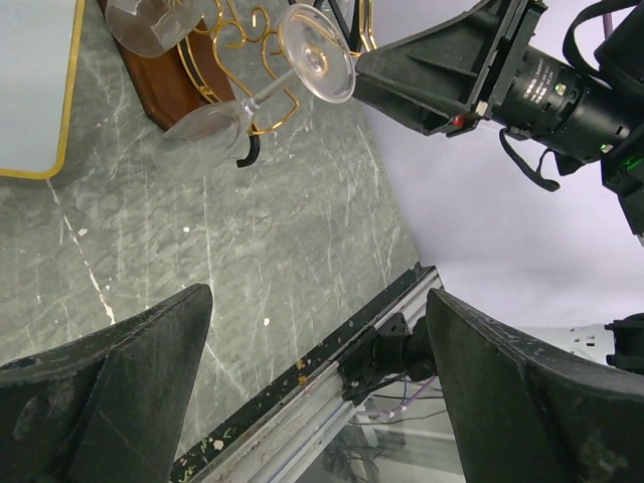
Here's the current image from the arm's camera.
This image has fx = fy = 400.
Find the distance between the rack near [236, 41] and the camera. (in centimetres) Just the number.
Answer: 59.8
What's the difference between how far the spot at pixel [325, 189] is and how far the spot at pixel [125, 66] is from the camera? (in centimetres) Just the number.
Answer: 21.4
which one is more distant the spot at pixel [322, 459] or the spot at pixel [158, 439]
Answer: spot at pixel [322, 459]
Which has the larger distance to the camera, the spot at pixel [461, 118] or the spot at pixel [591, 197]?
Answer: spot at pixel [591, 197]
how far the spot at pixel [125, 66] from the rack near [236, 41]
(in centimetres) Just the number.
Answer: 20.0
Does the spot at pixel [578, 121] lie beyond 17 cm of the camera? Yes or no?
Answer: Yes.
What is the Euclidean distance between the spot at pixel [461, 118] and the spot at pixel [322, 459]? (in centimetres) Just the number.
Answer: 47.9
